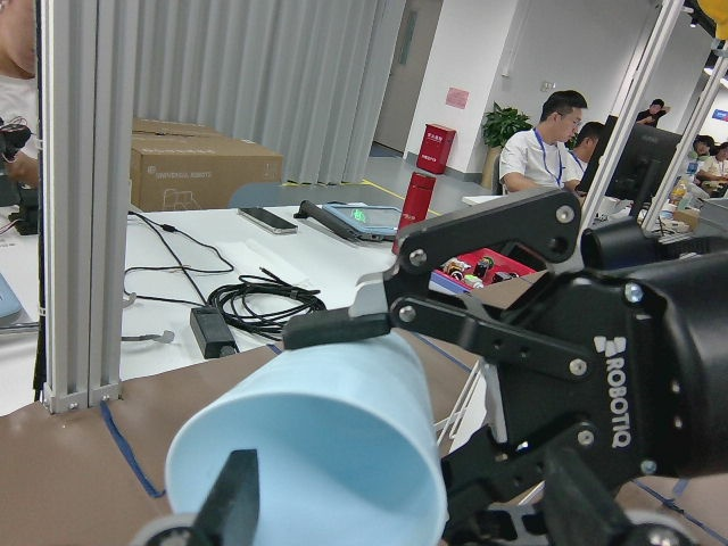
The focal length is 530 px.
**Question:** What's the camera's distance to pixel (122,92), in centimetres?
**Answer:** 43 cm

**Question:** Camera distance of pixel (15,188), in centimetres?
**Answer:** 100 cm

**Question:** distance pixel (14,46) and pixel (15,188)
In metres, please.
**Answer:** 0.52 m

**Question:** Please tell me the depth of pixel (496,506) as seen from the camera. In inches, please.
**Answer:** 8 in

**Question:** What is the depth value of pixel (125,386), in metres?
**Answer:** 0.58 m

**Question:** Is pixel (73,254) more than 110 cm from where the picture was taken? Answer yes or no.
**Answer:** No

